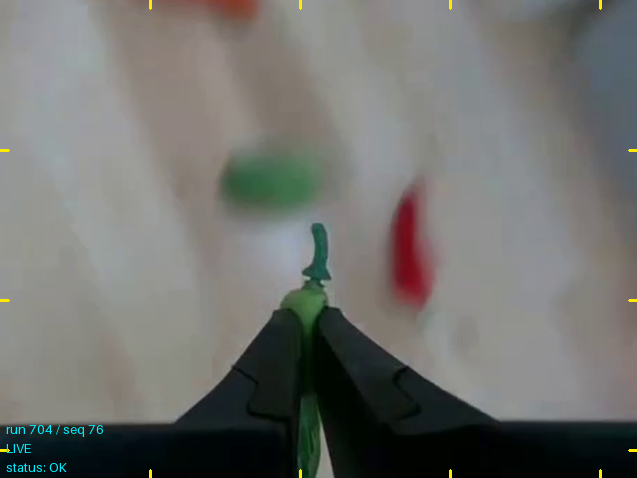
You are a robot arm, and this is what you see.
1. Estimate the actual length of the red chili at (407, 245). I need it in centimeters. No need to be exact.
5
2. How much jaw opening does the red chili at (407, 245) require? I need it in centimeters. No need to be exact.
2
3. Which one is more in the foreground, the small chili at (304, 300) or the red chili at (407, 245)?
small chili
